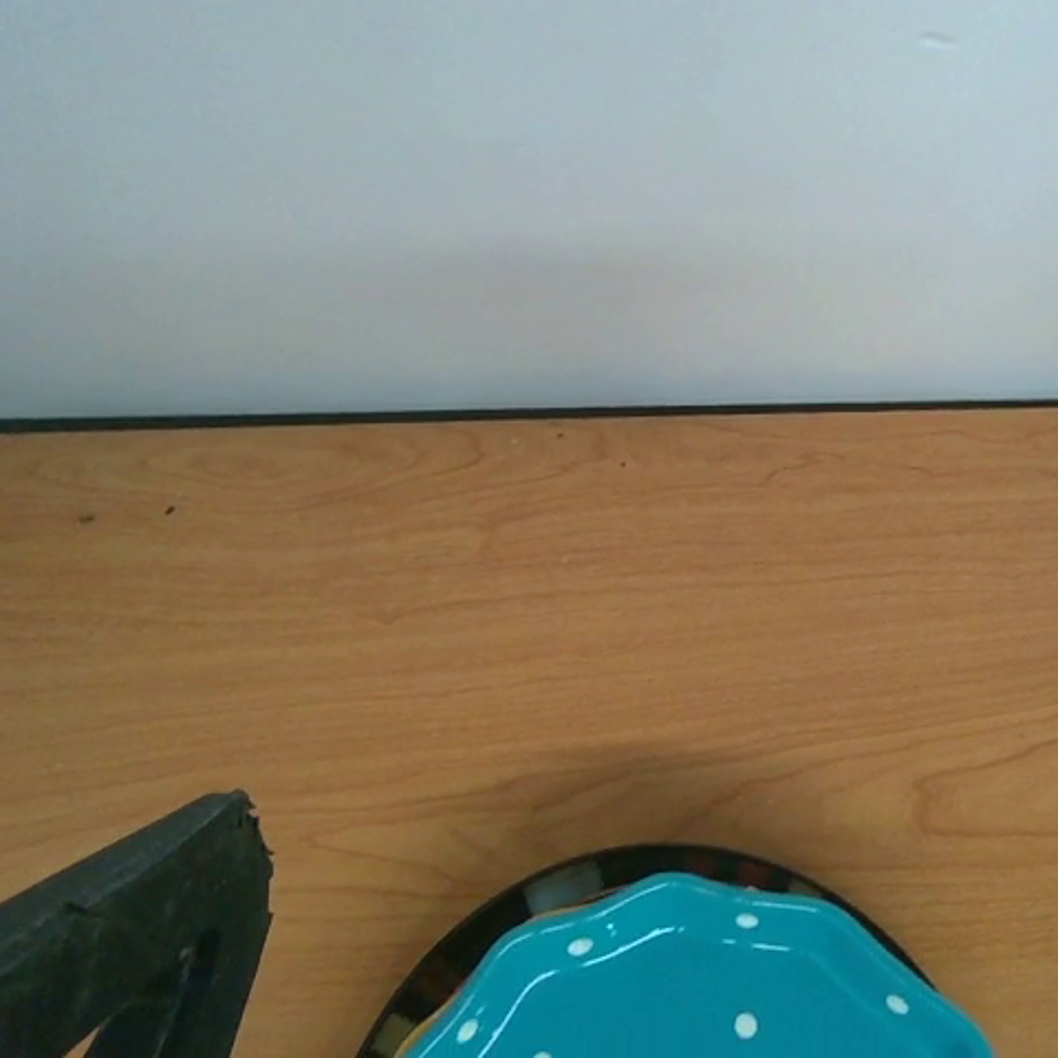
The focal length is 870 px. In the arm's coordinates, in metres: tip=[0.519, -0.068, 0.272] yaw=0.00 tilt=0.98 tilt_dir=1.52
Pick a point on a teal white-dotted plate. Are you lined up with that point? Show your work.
Teal white-dotted plate: pixel (697, 968)
Where the gripper would land if lowered vertically: (624, 976)
Offset right in the image: about 0.023 m
Offset up in the image: about 0.002 m
Image right, in the arm's axes = (cos(yaw), sin(yaw)) = (cos(0.00), sin(0.00)) = (1.000, 0.000)
Image up, in the arm's axes = (-sin(yaw), cos(yaw)) = (0.000, 1.000)
Move = offset right * image right + offset up * image up = 0.023 * (1.000, 0.000) + 0.002 * (0.000, 1.000) = (0.023, 0.002) m
Goal = tip + move = (0.519, -0.068) + (0.023, 0.002) = (0.542, -0.066) m
Length of the move = sqrt(0.023^2 + 0.002^2) = 0.023 m
Lined up (within 0.02 m)? 0.023 >= 0.02, so no
